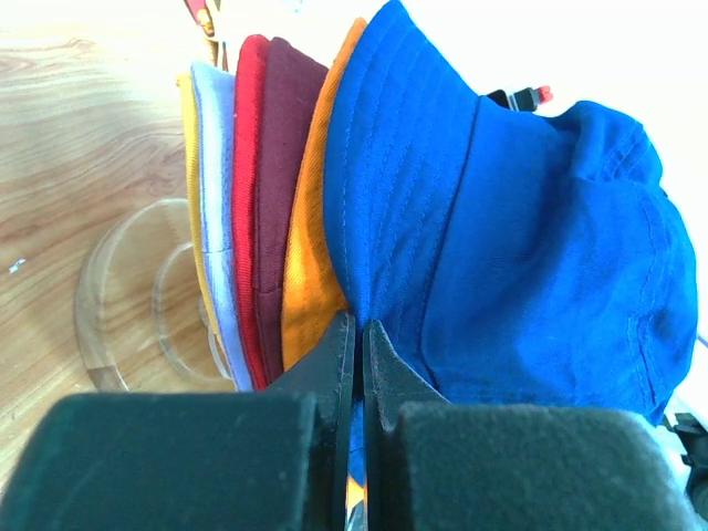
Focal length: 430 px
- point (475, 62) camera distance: 63.5 cm
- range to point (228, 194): 13.6 cm
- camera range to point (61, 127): 24.0 cm
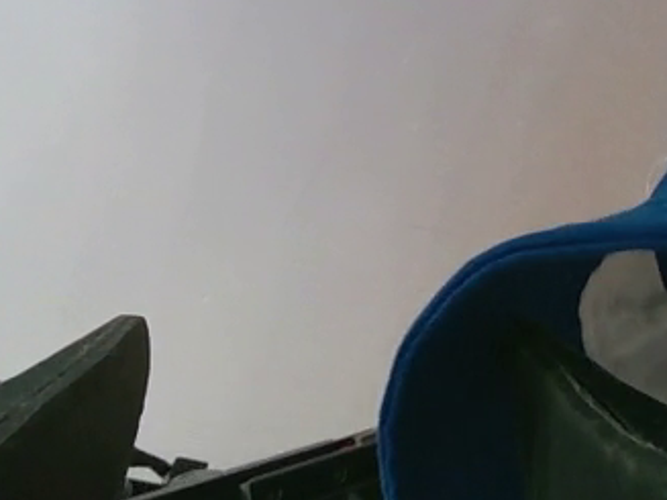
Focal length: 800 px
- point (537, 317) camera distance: 13.9 cm
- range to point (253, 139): 80.3 cm
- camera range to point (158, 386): 87.4 cm
